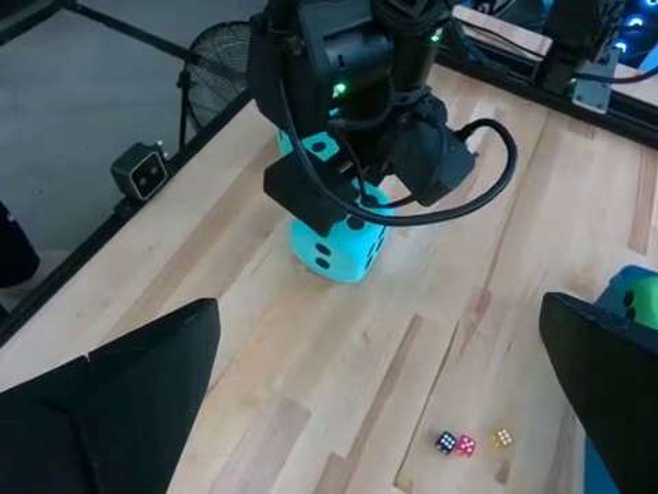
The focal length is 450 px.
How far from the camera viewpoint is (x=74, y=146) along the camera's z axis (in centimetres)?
169.1

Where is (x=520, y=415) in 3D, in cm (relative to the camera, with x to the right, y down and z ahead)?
(17.8, 15.6, 40.7)

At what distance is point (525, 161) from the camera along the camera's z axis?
58.8 cm

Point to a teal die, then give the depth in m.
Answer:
[339,246], 0.413 m

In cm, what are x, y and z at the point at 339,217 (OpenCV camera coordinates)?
(0.8, -2.2, 32.8)

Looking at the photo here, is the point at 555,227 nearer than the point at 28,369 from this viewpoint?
No

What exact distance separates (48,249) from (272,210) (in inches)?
49.10

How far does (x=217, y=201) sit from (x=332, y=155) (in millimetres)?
209

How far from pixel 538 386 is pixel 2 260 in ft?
4.242

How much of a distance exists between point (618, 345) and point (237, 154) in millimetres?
524

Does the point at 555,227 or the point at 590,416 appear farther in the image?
the point at 555,227

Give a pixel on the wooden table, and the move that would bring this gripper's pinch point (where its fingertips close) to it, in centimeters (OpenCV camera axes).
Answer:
[488,342], offset (14.7, 7.9, 33.6)

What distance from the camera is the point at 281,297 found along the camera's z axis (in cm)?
45.8

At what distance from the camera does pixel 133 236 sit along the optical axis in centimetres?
48.5

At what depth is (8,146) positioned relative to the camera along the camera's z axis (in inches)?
65.75

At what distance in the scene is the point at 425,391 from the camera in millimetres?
414

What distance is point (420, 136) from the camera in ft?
1.046

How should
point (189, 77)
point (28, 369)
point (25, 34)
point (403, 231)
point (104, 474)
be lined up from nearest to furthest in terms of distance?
1. point (104, 474)
2. point (28, 369)
3. point (403, 231)
4. point (189, 77)
5. point (25, 34)

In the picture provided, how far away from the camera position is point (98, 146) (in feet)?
5.557
